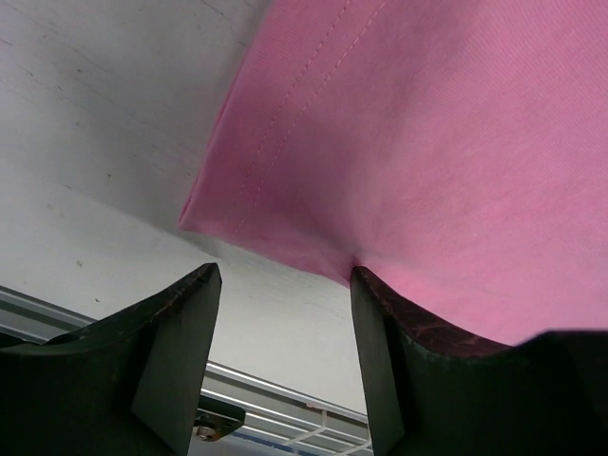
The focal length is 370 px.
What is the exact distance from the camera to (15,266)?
0.176m

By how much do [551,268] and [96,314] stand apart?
0.717 ft

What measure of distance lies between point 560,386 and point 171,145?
0.383 ft

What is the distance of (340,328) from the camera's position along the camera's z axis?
190 millimetres

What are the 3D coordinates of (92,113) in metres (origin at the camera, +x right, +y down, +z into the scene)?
(-0.064, -0.037, 0.115)

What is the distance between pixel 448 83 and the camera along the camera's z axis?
9.9 cm

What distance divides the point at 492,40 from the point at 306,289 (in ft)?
0.380

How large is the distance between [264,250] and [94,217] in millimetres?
69

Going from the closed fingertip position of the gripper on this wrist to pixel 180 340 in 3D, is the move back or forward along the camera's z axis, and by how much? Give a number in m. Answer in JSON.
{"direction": "back", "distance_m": 0.045}

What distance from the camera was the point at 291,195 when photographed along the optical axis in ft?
0.428

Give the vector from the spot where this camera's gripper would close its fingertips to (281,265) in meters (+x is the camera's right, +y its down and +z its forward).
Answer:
(-0.001, -0.002, 0.009)

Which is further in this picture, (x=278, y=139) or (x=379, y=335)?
(x=278, y=139)

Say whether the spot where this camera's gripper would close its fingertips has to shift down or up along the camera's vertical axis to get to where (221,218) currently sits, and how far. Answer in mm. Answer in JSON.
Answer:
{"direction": "up", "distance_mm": 22}

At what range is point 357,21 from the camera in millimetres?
90

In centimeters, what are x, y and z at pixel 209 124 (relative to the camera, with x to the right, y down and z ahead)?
(-2.7, -3.3, 11.5)

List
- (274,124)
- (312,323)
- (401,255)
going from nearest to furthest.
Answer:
(274,124)
(401,255)
(312,323)

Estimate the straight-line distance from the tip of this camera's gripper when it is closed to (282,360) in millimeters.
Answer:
91

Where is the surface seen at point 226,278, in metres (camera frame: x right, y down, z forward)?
(-0.032, 0.021, 0.168)

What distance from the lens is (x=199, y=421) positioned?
28.8 cm

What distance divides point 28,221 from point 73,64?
0.081 m

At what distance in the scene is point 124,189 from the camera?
0.447ft

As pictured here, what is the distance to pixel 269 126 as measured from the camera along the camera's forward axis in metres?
0.112

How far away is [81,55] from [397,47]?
86mm

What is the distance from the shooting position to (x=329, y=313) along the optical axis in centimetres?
18.1

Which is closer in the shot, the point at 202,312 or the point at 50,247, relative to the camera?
the point at 202,312

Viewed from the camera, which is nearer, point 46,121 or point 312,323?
point 46,121

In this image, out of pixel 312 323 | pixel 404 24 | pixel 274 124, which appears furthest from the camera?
pixel 312 323
